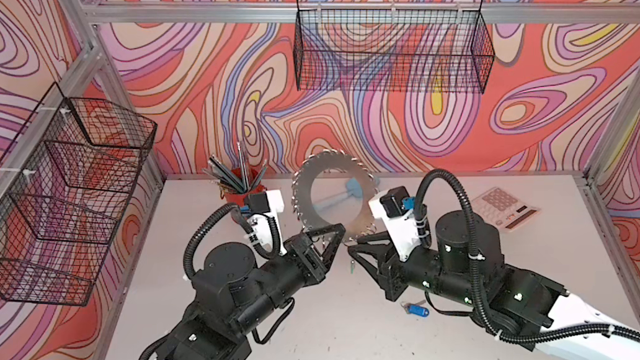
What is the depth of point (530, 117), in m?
1.161
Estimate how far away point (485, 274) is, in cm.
51.9
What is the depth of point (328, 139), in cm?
119.5
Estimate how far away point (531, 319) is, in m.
0.502
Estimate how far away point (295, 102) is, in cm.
111.9
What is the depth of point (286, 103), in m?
1.118
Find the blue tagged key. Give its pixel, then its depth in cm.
(410, 308), 97.9 cm
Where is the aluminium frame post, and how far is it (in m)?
(88, 13), 0.909 m
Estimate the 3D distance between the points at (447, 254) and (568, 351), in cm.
16.6
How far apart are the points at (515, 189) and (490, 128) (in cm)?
18.1
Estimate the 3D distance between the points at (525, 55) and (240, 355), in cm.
89.6
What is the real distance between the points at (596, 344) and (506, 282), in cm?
11.6
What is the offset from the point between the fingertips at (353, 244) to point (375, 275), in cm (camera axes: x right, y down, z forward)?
3.1, 4.2, -3.8
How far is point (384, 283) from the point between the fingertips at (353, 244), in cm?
8.8
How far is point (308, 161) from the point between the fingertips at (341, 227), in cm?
10.9
